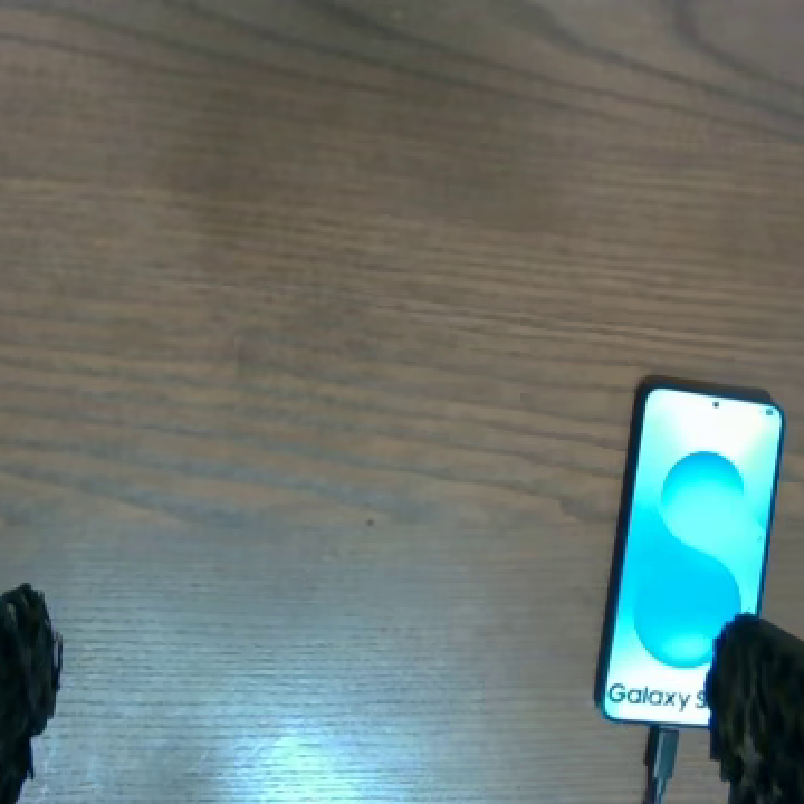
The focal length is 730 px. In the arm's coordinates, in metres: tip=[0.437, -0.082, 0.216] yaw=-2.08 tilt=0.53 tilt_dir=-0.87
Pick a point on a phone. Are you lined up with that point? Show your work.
Phone: at (706, 427)
Going straight down, the gripper lands at: (275, 497)
Offset right in the picture ≈ 0.200 m
Offset up in the picture ≈ 0.032 m
Picture right, in the arm's axes = (cos(yaw), sin(yaw)) = (cos(-2.08), sin(-2.08)) = (-0.487, -0.873)
Picture up, in the arm's axes = (-sin(yaw), cos(yaw)) = (0.873, -0.487)
Move = offset right × picture right + offset up × picture up = 0.200 × (-0.487, -0.873) + 0.032 × (0.873, -0.487) = (-0.069, -0.190) m
Goal = tip + move = (0.437, -0.082) + (-0.069, -0.190) = (0.368, -0.272) m
Length of the move = √((-0.069)² + (-0.190)²) = 0.202 m
Lined up (within 0.02 m)? 0.202 ≥ 0.02, so no
